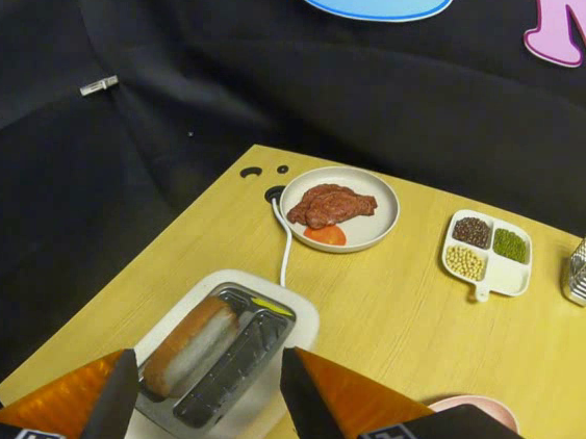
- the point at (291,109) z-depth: 27.7 inches
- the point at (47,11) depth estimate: 19.2 inches
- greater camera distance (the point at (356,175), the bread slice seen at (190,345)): the point at (356,175)
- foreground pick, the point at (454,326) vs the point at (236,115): the point at (454,326)
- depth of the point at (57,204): 27.2 inches
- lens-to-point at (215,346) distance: 9.5 inches
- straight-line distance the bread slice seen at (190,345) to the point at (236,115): 26.9 inches
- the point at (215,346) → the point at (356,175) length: 19.4 inches
